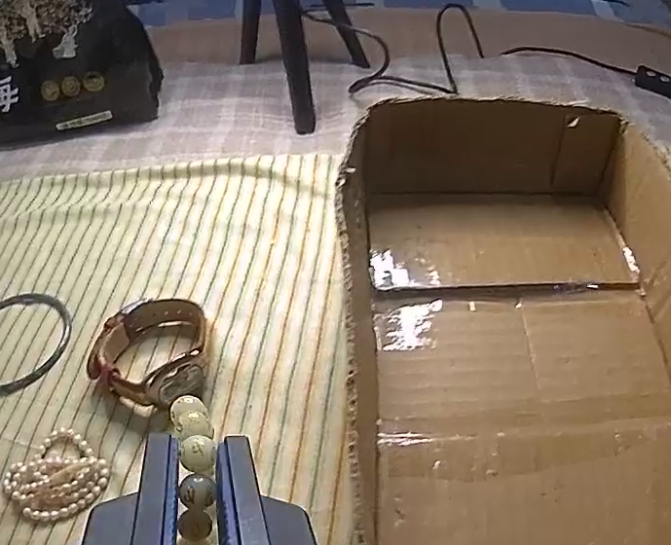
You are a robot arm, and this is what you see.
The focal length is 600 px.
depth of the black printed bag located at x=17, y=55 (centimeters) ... 40
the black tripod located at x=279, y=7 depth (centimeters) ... 41
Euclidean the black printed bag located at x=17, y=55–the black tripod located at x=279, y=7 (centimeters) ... 21
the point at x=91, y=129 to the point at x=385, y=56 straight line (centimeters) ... 26
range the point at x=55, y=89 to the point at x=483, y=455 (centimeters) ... 40
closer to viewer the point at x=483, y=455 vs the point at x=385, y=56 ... point at x=483, y=455
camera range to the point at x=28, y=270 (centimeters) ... 34
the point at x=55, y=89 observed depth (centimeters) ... 42
